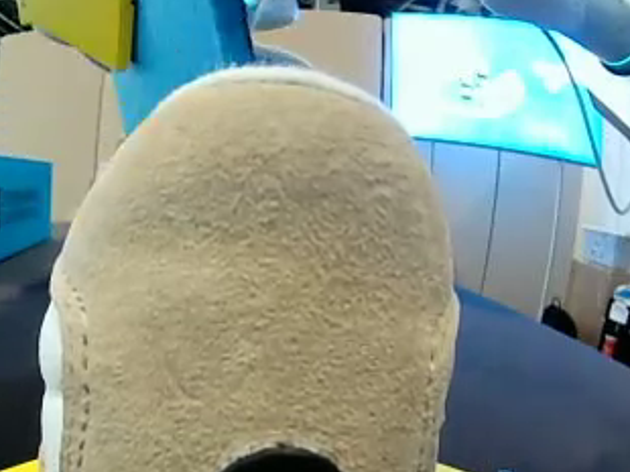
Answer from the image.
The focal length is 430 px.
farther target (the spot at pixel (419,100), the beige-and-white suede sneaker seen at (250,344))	the spot at pixel (419,100)
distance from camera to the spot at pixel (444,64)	6.2ft
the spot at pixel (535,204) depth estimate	8.1ft
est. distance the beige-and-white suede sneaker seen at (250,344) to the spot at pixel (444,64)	7.0ft
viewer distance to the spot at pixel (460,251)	8.2ft
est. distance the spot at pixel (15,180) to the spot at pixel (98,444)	1.9ft
